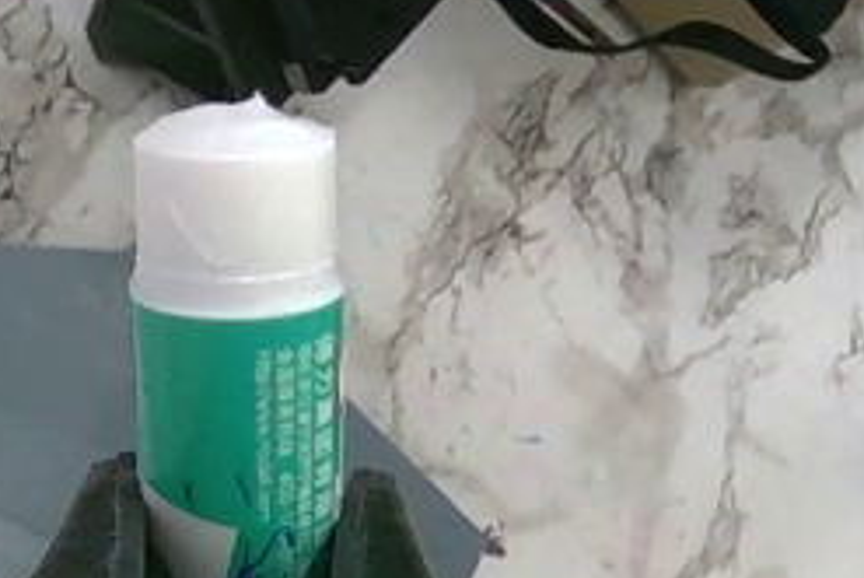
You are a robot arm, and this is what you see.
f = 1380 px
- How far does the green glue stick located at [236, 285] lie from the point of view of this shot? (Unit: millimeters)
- 115 millimeters.
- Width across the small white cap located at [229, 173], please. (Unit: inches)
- 0.7 inches.
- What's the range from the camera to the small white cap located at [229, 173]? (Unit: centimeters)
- 11.3 centimeters.
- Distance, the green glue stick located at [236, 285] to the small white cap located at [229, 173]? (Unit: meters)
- 0.009 meters.
